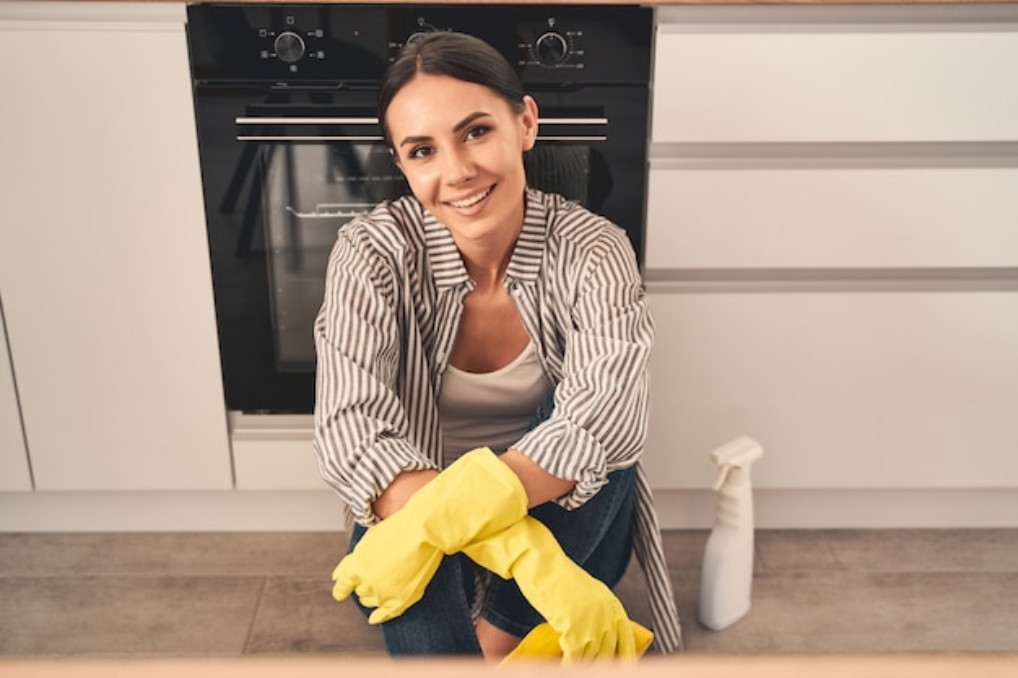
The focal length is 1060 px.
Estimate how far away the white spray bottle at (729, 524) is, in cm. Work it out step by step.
Edge pixels: (739, 437), (723, 629)
Real size ≈ 30.3 cm
Apparent size = √((739 − 723)² + (629 − 437)²) = 193 px
Depth = focal length × real size / apparent size = 1060 × 30.3 / 193 = 166.4 cm
